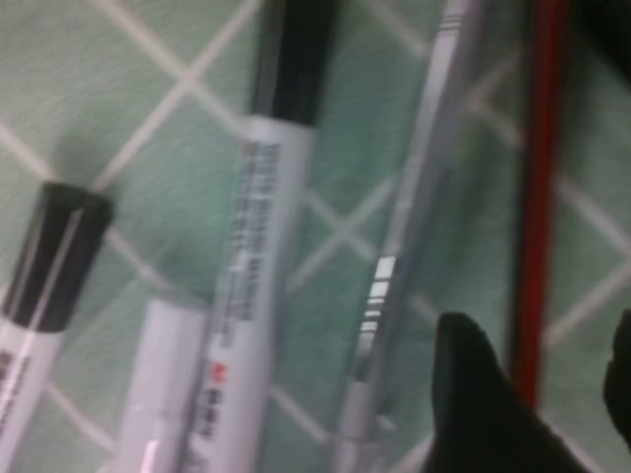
lens-to-red pen at [537, 197] distance - 12.4 cm
farther one between the spot at pixel [284, 23] and the spot at pixel [412, 447] - the spot at pixel [284, 23]
closest to lens, the spot at pixel [619, 267] or the spot at pixel [460, 369] - the spot at pixel [460, 369]
the spot at pixel [89, 194] depth (from camera) - 13.3 cm
